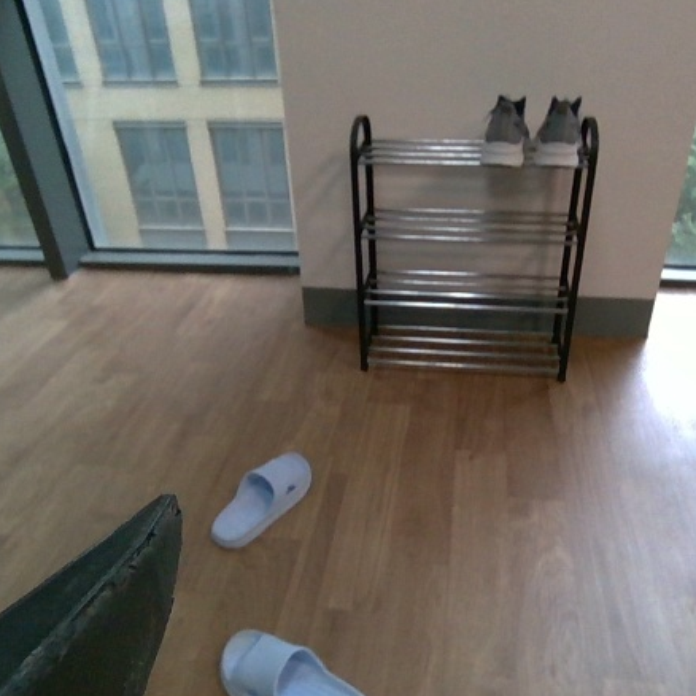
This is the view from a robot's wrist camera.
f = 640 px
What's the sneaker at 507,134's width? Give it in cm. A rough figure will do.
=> 9 cm
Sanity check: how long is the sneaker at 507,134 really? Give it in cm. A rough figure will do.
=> It measures roughly 13 cm.
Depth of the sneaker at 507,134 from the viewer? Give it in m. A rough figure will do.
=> The sneaker at 507,134 sits about 1.33 m away.
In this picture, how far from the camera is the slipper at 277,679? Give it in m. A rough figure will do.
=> 0.78 m or so.
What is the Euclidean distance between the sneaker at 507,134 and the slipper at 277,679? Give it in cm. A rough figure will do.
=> Around 111 cm.
